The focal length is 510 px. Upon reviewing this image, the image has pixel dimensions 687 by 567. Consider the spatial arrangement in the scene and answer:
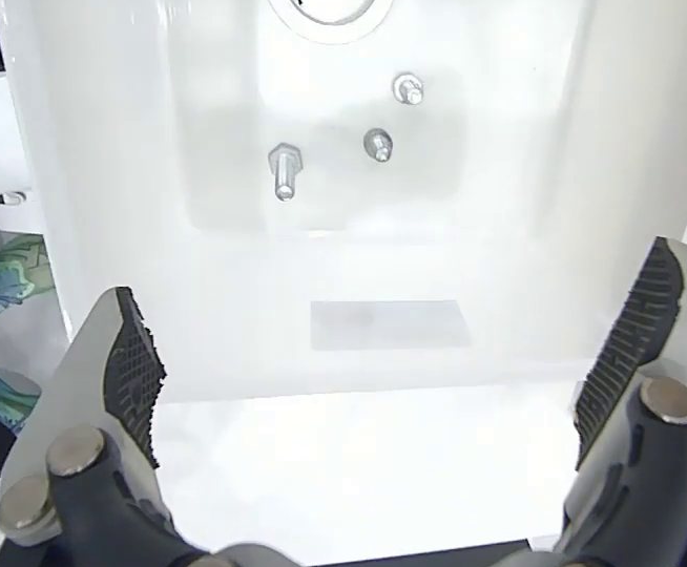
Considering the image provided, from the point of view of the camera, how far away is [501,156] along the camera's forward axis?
23.2 centimetres

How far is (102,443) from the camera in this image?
83mm

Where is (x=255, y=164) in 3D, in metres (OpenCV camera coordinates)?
(-0.041, -0.052, 0.228)

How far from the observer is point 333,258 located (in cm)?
25.5

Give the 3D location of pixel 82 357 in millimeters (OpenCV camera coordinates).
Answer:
(-50, 14, 102)

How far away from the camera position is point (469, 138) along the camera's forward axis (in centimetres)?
22.6

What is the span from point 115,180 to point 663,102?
0.256 metres

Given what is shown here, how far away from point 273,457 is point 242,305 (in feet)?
0.374

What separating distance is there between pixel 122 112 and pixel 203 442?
19.3 cm

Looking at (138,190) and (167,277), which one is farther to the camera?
(167,277)

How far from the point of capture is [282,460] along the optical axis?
0.329 meters

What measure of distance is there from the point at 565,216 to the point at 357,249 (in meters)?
0.109

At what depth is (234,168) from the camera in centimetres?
22.8

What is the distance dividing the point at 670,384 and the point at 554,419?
0.277 m

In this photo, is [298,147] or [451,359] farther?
[298,147]

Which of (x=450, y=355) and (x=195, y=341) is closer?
(x=450, y=355)

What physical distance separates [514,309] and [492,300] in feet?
0.051

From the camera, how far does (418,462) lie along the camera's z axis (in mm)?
339

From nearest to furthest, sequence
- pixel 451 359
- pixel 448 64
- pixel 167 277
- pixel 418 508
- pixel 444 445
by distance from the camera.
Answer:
pixel 451 359, pixel 448 64, pixel 167 277, pixel 444 445, pixel 418 508

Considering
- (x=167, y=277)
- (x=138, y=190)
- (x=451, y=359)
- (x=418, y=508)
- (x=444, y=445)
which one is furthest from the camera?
(x=418, y=508)

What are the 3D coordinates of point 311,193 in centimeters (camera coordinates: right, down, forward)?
(-1.7, -4.1, 23.6)

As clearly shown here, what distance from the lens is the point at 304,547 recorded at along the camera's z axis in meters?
0.377

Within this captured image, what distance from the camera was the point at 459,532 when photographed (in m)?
0.384
